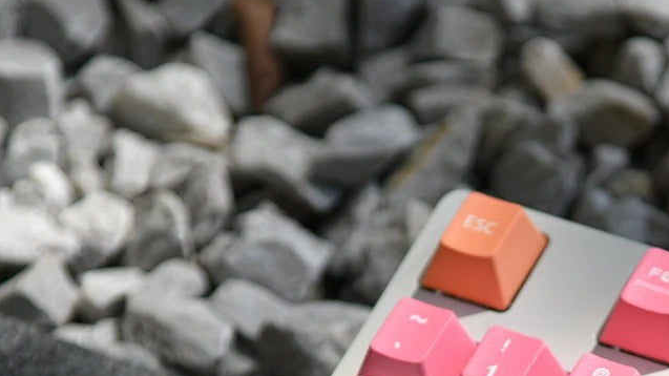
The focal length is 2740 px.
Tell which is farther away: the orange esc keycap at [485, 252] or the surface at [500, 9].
surface at [500, 9]
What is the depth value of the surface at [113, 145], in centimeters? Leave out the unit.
67
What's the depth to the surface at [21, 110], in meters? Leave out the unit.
0.67
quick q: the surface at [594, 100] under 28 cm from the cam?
Nope.
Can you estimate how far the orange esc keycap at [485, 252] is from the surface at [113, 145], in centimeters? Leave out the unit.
17
